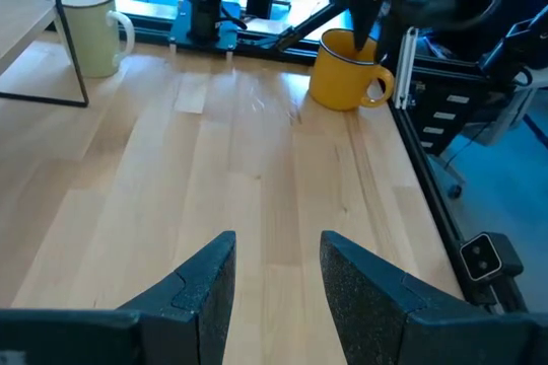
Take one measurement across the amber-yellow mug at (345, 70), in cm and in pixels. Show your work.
Actual size ≈ 13.1 cm
Edge pixels: (315, 63), (394, 82)
Size in pixels = √((394 - 315)² + (82 - 63)²) = 81 px
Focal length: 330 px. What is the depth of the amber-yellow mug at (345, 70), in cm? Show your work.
Distance = focal length · actual size / size in pixels = 330 · 13.1 / 81 = 53.4 cm
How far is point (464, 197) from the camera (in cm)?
167.8
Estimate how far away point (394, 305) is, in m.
0.062
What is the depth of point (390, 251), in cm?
40.3
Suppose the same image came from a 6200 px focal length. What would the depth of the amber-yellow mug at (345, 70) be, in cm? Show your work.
Distance = focal length · actual size / size in pixels = 6200 · 13.1 / 81 = 1002.7 cm
